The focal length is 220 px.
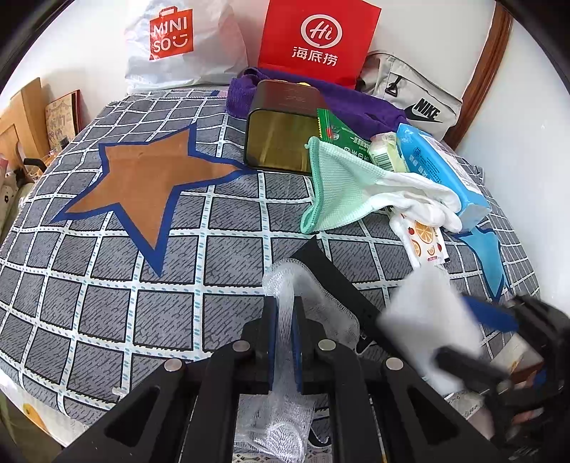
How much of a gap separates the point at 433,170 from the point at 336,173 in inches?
6.60

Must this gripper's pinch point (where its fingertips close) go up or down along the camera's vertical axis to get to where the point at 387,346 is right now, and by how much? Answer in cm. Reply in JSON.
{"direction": "down", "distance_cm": 2.8}

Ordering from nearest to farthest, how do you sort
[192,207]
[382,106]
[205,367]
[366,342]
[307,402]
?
[205,367], [307,402], [366,342], [192,207], [382,106]

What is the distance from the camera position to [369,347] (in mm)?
121

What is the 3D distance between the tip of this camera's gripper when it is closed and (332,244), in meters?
0.060

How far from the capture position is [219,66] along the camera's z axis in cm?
28.9

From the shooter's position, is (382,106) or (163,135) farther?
(382,106)

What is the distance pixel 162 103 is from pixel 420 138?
0.387 metres

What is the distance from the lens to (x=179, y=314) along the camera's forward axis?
0.366 feet

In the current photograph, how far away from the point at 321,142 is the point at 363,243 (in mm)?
85

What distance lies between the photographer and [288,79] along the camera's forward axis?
0.357 meters

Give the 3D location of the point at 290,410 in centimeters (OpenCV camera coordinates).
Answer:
(0.5, 8.4, 9.0)

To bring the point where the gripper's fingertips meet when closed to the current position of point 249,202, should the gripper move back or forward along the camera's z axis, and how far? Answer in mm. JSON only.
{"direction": "forward", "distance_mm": 38}

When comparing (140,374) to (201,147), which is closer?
(140,374)

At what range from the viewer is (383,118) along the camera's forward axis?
38.4cm

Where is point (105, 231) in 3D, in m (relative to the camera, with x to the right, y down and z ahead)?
(-0.133, -0.012, 0.126)

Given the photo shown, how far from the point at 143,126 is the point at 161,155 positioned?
3.73 inches

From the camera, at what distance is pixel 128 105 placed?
0.238m

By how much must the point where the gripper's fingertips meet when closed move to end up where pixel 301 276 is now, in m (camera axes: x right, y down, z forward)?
(0.012, -0.018, 0.001)

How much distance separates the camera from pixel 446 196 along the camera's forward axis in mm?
167

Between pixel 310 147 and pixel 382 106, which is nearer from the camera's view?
pixel 310 147

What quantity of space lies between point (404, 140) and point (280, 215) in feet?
0.748

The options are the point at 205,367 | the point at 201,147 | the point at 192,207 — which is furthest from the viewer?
the point at 201,147

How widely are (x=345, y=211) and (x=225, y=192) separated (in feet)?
0.311

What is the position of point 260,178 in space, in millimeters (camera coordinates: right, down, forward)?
(-19, -61, 188)

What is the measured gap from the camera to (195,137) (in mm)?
208

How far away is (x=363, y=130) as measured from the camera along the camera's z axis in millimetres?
268
